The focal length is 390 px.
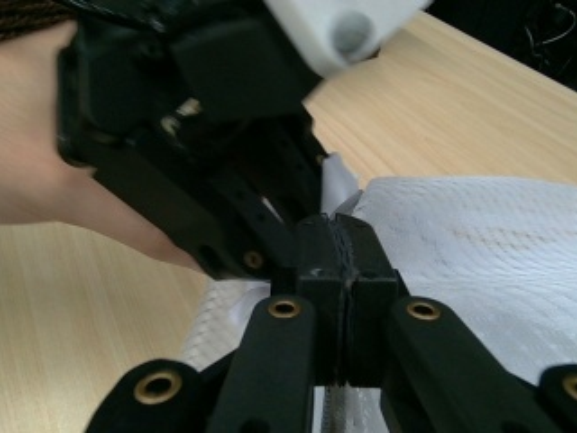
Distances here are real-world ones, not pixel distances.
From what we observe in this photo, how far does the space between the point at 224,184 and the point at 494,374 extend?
68 millimetres

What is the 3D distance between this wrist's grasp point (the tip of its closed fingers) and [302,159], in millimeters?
44

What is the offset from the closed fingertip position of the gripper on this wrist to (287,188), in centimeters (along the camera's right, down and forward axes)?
(-1.0, -1.7, 3.0)

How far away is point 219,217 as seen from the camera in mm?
91

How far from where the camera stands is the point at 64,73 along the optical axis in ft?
0.266

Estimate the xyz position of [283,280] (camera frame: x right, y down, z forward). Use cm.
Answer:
(-0.1, 1.8, 10.8)

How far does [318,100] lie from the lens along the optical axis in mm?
369

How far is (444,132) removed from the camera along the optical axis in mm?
343

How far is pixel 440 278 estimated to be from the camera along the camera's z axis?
0.794ft

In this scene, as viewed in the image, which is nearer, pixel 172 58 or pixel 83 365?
pixel 172 58

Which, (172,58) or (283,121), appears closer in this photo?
(172,58)

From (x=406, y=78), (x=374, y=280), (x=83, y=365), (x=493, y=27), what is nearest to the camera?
(x=374, y=280)

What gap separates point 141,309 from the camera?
9.14 inches

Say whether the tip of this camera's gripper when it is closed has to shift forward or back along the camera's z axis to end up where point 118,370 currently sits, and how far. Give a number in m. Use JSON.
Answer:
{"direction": "forward", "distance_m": 0.098}

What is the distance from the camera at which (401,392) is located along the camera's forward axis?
0.287ft

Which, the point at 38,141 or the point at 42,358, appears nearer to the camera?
the point at 38,141

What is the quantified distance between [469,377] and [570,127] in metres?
0.378

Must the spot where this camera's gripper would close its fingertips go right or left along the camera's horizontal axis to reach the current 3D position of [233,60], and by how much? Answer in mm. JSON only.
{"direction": "left", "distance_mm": 19}

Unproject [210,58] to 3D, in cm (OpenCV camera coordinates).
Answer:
(-1.4, -2.8, 6.9)

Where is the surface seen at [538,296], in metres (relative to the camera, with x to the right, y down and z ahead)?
(0.146, 0.047, 0.226)

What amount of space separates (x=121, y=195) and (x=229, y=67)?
0.041m

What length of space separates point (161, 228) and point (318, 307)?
43mm

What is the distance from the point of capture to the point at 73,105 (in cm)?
8.0

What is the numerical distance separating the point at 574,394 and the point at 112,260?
0.248 meters

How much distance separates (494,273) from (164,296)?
0.205 meters

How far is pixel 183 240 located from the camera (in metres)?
0.097

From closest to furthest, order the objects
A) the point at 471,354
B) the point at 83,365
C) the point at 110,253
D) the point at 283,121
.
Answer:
1. the point at 471,354
2. the point at 283,121
3. the point at 83,365
4. the point at 110,253
